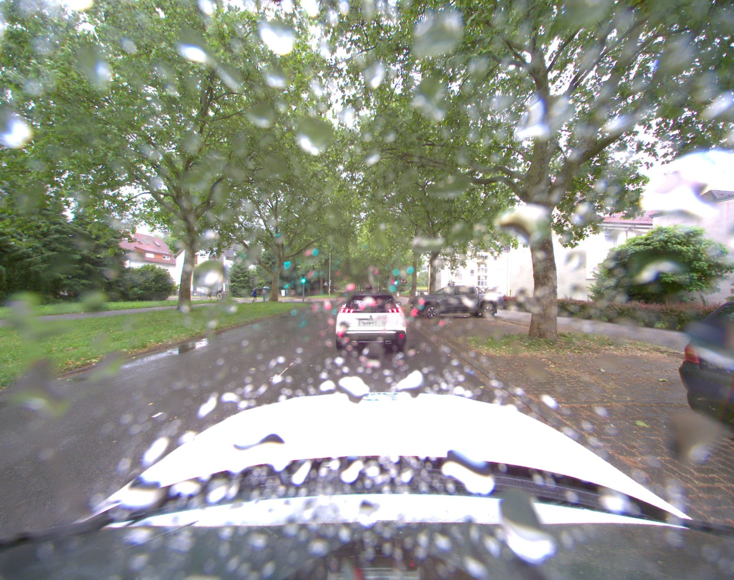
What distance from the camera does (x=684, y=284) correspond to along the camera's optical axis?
11.9 metres

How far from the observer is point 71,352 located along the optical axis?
5.85 metres

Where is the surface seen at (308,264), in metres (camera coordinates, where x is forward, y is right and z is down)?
(55.07, -12.70, -4.66)

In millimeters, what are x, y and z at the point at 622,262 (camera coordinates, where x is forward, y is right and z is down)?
(13642, 12452, -1241)

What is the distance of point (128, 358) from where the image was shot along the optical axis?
624 centimetres

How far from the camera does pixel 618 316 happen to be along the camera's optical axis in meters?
12.3

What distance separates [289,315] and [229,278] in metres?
40.6

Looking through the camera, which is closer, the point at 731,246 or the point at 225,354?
the point at 225,354

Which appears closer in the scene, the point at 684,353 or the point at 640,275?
the point at 684,353

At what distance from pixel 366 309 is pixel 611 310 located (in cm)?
1257

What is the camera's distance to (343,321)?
6497mm

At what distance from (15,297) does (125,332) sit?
2100 centimetres

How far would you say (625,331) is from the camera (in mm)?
9477

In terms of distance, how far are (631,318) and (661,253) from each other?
11.4ft

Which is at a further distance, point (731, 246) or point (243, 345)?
point (731, 246)

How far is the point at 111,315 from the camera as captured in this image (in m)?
12.4

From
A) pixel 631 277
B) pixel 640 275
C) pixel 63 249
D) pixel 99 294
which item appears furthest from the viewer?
pixel 99 294

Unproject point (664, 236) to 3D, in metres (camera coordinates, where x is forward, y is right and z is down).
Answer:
(12.22, 13.00, -2.29)

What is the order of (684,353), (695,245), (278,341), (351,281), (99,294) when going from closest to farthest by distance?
1. (684,353)
2. (351,281)
3. (278,341)
4. (695,245)
5. (99,294)

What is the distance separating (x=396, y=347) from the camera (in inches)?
256

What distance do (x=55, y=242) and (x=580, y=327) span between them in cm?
3547

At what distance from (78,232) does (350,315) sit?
2990 centimetres

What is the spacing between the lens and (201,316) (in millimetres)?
12730
